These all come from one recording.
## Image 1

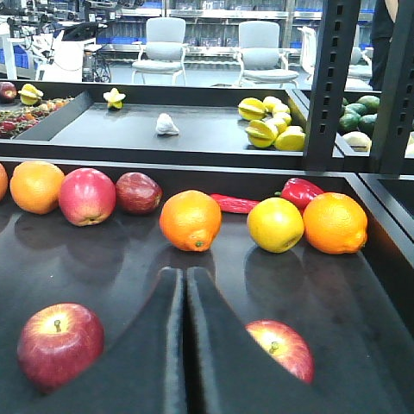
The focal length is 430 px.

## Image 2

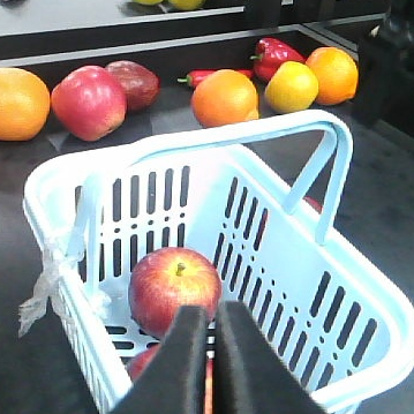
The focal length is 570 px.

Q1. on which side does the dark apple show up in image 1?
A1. left

